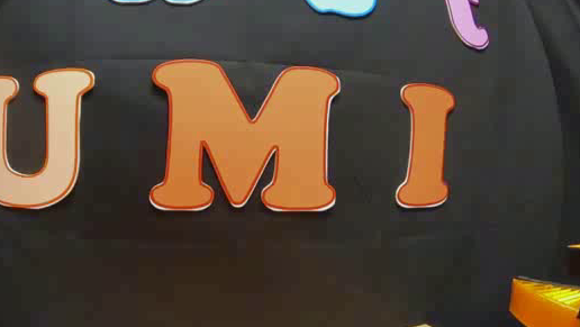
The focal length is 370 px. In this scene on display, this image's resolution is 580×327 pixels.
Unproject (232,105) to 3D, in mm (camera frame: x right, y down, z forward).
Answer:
(-111, -132, 701)

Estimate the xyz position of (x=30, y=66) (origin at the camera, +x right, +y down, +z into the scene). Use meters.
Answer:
(-0.514, -0.245, 0.576)

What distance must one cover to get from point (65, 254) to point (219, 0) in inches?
27.65

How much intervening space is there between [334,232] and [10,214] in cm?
69.3

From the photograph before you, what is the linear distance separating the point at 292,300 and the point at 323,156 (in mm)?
356

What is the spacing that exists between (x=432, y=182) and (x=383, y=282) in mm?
295

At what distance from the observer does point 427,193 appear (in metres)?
0.850

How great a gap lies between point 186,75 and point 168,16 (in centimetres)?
16.6

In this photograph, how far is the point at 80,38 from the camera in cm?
61.4

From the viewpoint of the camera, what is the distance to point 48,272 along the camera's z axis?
571mm

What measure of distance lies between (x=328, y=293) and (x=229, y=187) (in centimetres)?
36.2

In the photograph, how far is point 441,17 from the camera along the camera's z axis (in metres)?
0.920

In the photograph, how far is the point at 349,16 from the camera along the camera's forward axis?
81.1 cm

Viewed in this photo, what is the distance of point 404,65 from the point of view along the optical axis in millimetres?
850

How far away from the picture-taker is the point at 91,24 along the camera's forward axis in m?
0.624

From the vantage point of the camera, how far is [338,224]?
78.0cm

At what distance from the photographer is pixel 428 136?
0.859m

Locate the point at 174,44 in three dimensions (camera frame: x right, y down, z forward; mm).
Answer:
(-221, -283, 676)
